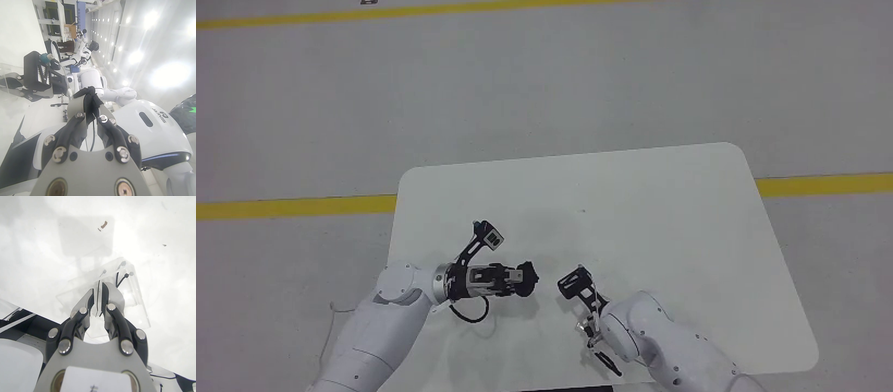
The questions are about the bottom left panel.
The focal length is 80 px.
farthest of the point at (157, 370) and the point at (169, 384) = point at (169, 384)
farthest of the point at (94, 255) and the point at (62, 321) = point at (62, 321)
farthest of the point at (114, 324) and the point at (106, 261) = point at (106, 261)
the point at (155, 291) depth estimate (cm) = 12.8
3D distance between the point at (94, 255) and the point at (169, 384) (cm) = 325.4
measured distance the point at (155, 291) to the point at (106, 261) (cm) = 8.8
